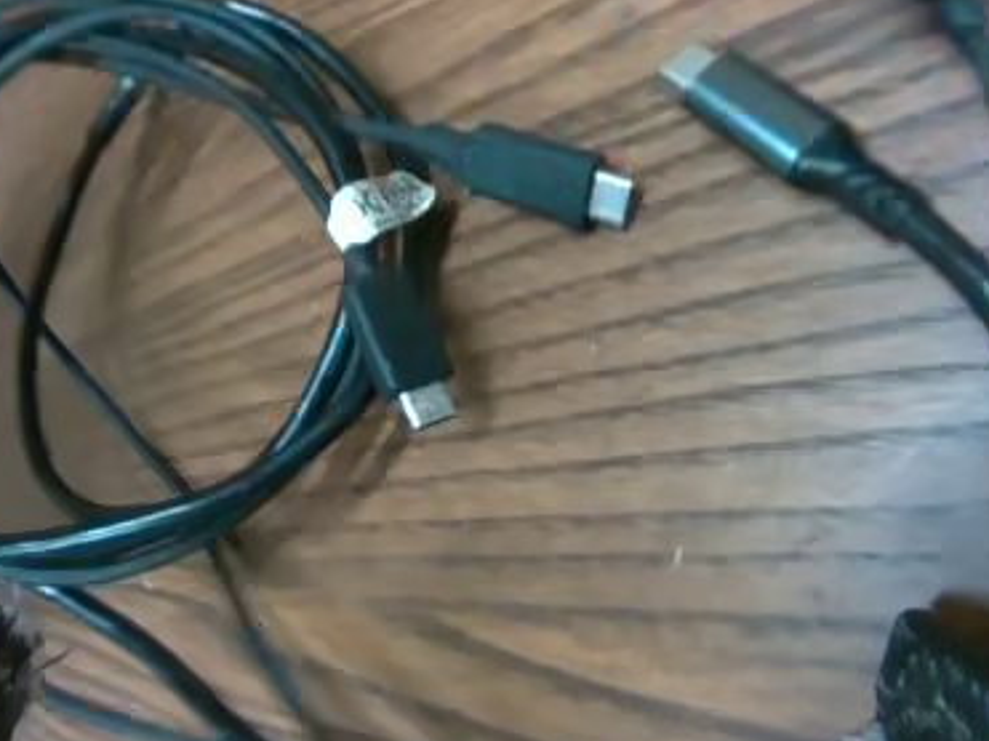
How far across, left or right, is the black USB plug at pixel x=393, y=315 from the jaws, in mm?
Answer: 12 mm to the left
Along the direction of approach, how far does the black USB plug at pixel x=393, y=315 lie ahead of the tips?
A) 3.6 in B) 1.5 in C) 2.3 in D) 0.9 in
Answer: C)
